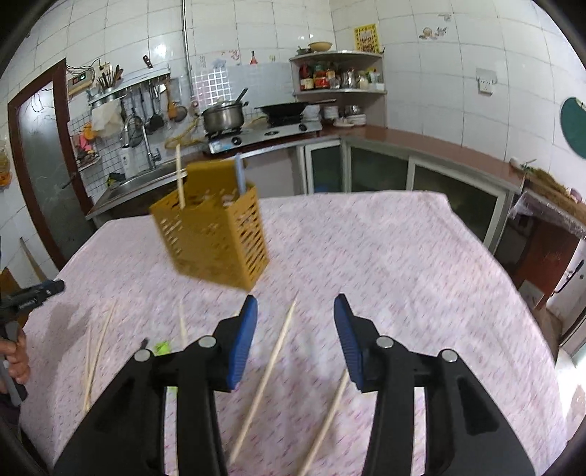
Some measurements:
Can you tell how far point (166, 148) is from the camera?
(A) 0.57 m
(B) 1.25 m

B

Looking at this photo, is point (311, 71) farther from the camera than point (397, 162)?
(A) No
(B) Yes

B

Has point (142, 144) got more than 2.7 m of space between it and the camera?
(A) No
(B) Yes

A

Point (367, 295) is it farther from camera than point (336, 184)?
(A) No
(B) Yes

A

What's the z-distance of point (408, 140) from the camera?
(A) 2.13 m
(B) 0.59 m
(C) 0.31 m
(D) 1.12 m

D

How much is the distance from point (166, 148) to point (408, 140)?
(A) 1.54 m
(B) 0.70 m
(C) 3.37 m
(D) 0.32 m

A

